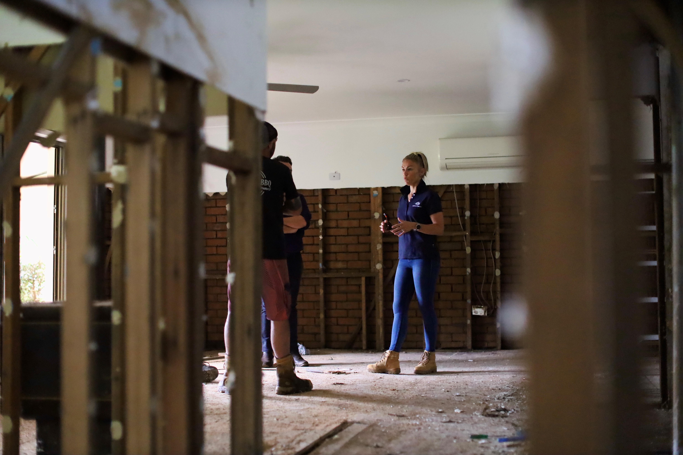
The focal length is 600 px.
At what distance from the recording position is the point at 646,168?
5.95 feet

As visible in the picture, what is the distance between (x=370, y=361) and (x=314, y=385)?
1.53 meters

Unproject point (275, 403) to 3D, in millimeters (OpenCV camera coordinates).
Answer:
(-317, 847, 2863)

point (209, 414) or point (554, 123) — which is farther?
point (209, 414)

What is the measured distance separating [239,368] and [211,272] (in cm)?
484

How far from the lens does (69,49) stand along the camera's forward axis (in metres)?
1.04

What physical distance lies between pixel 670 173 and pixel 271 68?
3.39 meters

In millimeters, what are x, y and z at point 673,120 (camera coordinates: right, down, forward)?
(973, -315, 1747)

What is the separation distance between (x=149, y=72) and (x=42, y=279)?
4890mm

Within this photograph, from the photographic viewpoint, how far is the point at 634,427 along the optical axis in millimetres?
926

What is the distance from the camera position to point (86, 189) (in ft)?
3.67

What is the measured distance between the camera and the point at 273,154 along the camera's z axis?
153 inches

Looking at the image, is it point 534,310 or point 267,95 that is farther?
point 267,95

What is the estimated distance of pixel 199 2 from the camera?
4.75ft

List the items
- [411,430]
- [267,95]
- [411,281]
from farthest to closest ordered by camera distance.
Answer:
[267,95] → [411,281] → [411,430]

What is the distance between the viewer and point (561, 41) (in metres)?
0.92

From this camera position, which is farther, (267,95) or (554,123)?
(267,95)

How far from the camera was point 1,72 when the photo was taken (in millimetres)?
997

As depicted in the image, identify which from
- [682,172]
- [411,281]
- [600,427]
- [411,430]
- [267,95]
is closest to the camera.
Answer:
[600,427]

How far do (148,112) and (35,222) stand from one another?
4.83 meters

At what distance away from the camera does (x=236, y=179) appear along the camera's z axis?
1.76 m

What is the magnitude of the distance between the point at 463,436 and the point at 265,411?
0.92 m

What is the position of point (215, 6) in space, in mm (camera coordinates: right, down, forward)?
(-322, -565, 1522)
